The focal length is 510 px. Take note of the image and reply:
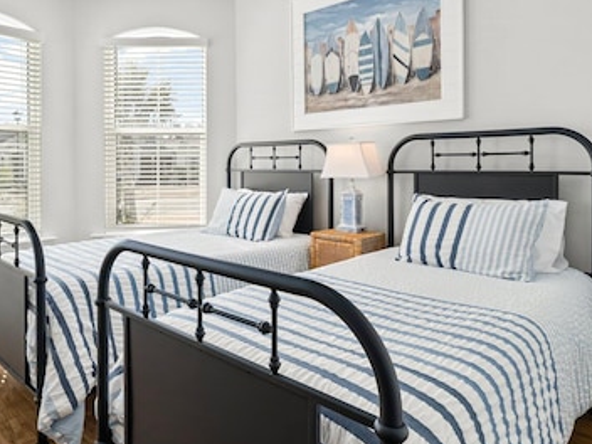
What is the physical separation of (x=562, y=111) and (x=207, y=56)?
2.72m

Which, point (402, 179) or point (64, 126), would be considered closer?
point (402, 179)

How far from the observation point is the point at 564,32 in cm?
273

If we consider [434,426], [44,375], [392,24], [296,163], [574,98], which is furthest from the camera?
[296,163]

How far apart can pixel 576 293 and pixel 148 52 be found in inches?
138

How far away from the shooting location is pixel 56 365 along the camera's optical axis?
2.01 m

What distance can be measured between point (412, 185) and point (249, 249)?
1.09 metres

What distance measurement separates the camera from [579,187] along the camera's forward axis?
2.76 metres

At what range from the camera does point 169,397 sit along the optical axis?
1.47 m

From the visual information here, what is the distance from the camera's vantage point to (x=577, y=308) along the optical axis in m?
2.24

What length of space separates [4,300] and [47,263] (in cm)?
28

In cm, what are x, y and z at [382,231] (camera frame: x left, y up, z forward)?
(-54, -5, 346)

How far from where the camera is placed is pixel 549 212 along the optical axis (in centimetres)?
255

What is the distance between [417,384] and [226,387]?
46cm

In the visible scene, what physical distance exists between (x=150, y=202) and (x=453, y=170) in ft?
8.15

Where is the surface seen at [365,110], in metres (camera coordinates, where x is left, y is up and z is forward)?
(-0.45, 0.76, 3.47)

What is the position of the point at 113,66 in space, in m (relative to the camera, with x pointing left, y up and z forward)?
(1.58, 1.34, 4.13)

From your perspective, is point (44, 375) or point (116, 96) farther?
point (116, 96)

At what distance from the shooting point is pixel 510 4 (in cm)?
288

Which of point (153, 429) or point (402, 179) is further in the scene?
point (402, 179)

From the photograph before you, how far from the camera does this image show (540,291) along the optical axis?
2.22 m

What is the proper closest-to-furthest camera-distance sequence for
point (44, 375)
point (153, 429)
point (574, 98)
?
point (153, 429) → point (44, 375) → point (574, 98)

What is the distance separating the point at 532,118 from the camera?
2874mm
